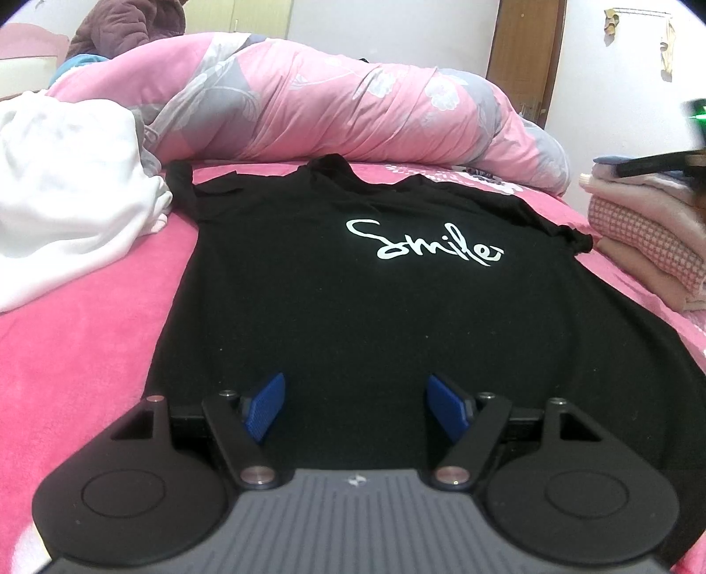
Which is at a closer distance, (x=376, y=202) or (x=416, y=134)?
(x=376, y=202)

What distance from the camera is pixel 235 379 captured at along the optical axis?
14.1cm

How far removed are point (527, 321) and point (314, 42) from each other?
2.492 m

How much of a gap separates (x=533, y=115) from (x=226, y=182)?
2125 mm

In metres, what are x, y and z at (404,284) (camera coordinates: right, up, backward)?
(0.036, 0.013, -0.239)

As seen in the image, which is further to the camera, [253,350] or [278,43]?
[278,43]

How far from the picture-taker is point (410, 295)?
227mm

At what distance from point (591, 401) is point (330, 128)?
0.541 m

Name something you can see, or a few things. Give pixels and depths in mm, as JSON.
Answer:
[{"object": "quilt", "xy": [331, 111], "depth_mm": 491}]

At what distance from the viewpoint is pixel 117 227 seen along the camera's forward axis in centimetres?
22.0

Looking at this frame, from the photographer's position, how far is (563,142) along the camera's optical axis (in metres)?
1.508

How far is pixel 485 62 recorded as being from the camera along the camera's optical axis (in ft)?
6.682

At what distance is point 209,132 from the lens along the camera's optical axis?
43.2 centimetres

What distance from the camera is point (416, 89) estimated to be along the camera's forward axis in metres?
0.565

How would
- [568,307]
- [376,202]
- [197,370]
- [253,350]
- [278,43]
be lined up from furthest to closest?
[278,43] → [376,202] → [568,307] → [253,350] → [197,370]

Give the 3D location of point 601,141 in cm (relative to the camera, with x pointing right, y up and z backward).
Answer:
(130.5, 85.4, -122.1)

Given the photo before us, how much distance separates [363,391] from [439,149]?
651mm

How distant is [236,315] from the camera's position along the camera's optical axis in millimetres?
180
